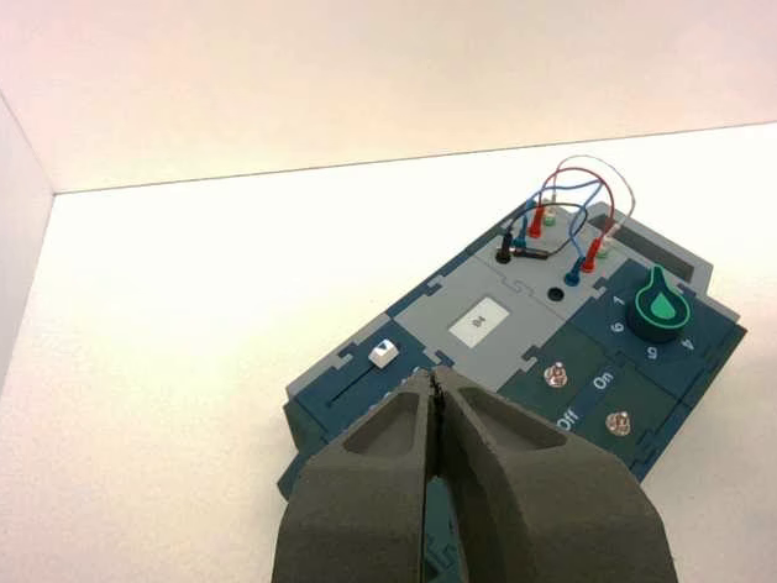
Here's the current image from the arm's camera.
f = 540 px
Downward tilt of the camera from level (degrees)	52
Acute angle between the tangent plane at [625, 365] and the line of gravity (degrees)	90
